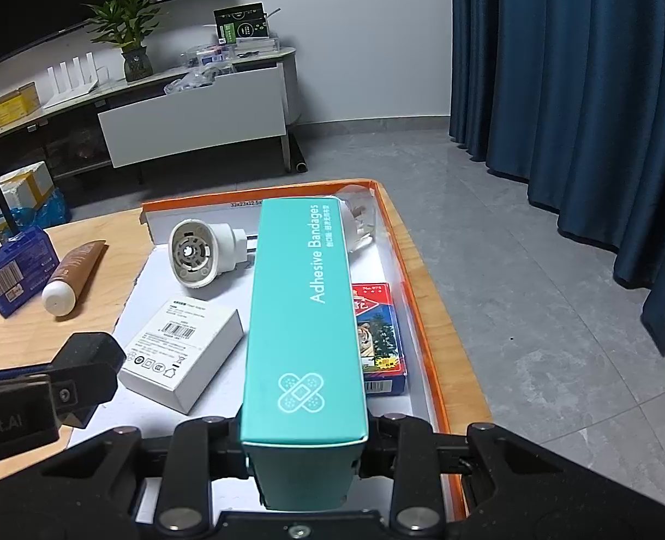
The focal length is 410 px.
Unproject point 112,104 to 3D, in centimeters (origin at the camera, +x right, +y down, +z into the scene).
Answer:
(-76.8, -61.2, 120.7)

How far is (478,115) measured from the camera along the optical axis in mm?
1454

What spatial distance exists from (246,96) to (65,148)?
77.3 centimetres

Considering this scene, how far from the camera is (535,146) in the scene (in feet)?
3.92

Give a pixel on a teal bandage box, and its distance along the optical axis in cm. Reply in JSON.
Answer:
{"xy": [305, 335], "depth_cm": 9.8}

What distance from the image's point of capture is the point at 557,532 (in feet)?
0.15

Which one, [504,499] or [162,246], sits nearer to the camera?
[504,499]

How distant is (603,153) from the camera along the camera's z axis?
2.973 feet

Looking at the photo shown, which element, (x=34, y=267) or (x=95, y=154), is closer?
(x=34, y=267)

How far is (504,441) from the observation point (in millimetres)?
81

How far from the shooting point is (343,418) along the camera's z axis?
0.08 m

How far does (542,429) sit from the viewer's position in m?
0.63

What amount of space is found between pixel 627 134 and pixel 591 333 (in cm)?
55.1

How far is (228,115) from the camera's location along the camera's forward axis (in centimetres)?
122.0

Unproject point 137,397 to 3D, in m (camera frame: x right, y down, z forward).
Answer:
(-0.130, 0.084, 0.239)

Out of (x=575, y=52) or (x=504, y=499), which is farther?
(x=575, y=52)

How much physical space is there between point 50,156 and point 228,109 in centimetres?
77.6

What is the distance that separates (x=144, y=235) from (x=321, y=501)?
0.39 metres
